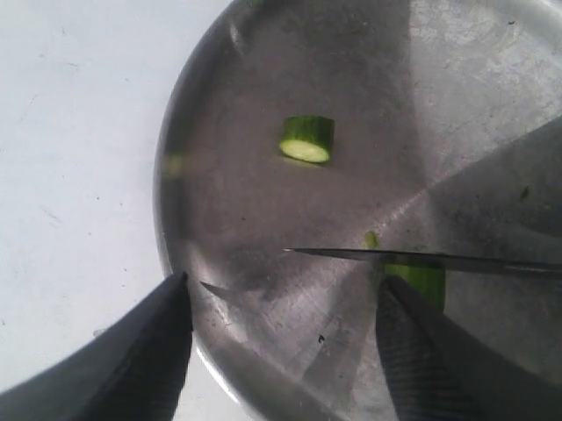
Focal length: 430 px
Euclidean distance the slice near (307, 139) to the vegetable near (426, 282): 73 millimeters.
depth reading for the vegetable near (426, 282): 170 millimeters.
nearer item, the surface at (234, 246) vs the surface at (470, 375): The surface at (470, 375).
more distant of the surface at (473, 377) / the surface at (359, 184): The surface at (359, 184).
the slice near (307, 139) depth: 170 millimeters.
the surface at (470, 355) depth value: 78 millimeters.
